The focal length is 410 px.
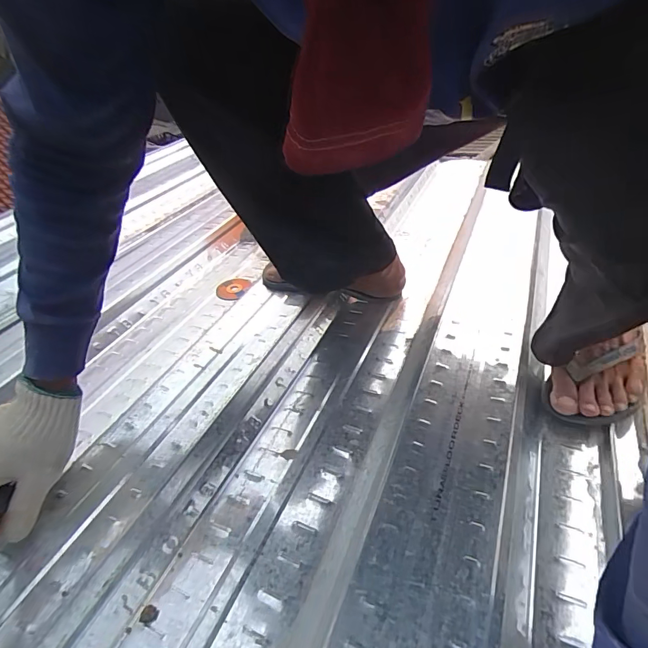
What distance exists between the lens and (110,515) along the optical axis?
423 mm

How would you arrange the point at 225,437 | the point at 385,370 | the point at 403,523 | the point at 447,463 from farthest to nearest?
1. the point at 385,370
2. the point at 225,437
3. the point at 447,463
4. the point at 403,523

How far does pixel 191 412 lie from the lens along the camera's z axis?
52.4 centimetres

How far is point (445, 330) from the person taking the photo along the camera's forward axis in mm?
606

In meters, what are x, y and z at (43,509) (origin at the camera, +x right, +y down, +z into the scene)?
(-0.286, 0.189, 0.419)

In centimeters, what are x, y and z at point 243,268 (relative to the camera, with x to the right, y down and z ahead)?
(-17.2, -11.7, 87.5)

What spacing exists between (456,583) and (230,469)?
10.89 inches

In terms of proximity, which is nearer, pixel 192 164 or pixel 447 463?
pixel 447 463

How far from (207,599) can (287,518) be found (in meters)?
0.10

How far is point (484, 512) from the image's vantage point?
400mm

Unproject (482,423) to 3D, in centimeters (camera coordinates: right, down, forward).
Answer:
(18.5, 11.6, 47.9)

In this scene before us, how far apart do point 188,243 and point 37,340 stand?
54.3 centimetres

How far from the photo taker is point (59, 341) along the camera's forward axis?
40.7 centimetres

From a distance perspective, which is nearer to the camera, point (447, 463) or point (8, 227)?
point (447, 463)

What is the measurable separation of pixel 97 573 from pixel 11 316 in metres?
0.63

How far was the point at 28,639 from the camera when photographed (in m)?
0.34

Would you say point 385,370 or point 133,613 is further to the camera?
point 385,370

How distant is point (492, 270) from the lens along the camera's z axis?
72.9 cm

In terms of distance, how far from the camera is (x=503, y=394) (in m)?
0.51

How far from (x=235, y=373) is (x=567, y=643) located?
451 millimetres

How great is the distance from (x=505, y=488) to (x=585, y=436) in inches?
6.06

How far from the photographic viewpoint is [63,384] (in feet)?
1.36

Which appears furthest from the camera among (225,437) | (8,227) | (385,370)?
(8,227)
